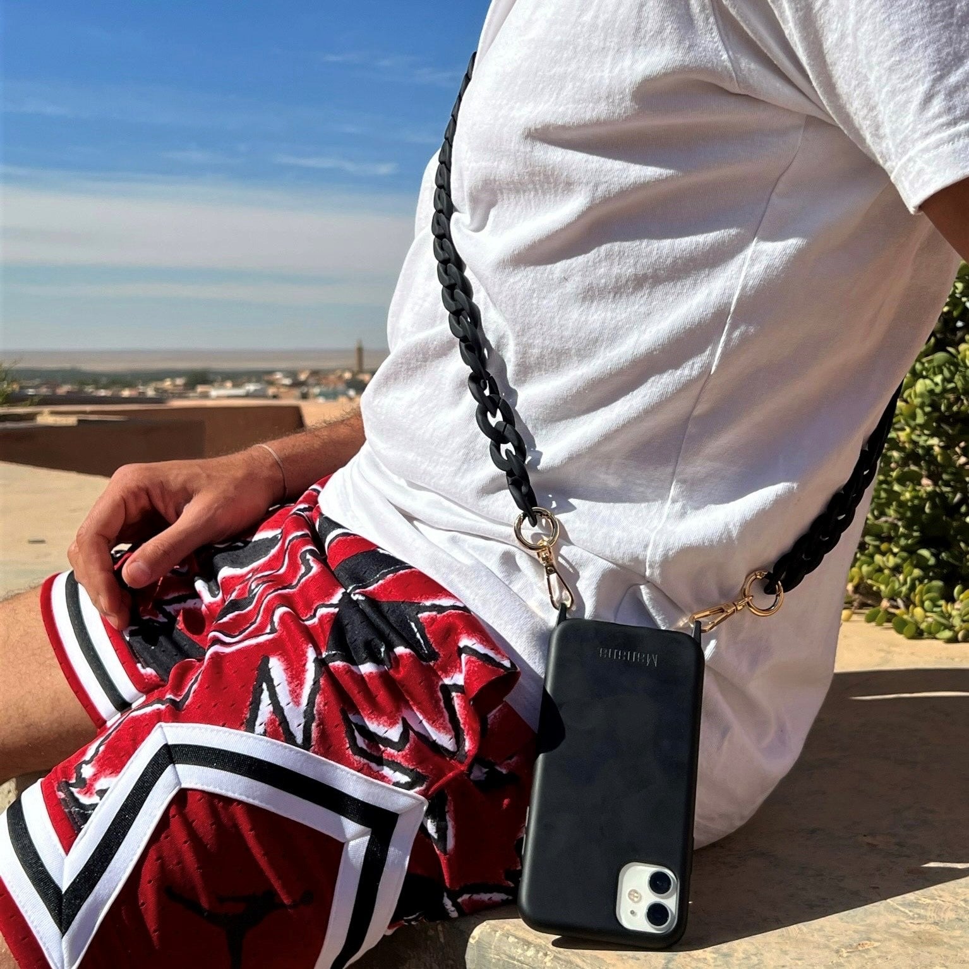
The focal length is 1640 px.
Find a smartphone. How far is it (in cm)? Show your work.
Pixel: (614, 785)
Endpoints: (602, 939), (626, 628)
Size in pixels = √((626 - 602)² + (939 - 628)²) = 312 px
Real size ≈ 15.6 cm
Depth = focal length · real size / size in pixels = 1640 · 15.6 / 312 = 82.0 cm
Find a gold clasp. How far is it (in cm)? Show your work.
Pixel: (546, 557)
Endpoints: (532, 509), (567, 609)
Size in pixels = √((567 - 532)² + (609 - 509)²) = 106 px
Real size ≈ 5.4 cm
Depth = focal length · real size / size in pixels = 1640 · 5.4 / 106 = 83.5 cm
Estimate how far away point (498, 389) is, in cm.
85.4
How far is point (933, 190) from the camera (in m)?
0.726
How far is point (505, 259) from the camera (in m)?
0.846
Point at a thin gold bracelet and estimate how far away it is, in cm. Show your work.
Pixel: (280, 469)
Endpoints: (266, 444), (285, 500)
Size in pixels = √((285 - 266)² + (500 - 444)²) = 59 px
Real size ≈ 3.9 cm
Depth = focal length · real size / size in pixels = 1640 · 3.9 / 59 = 108.4 cm
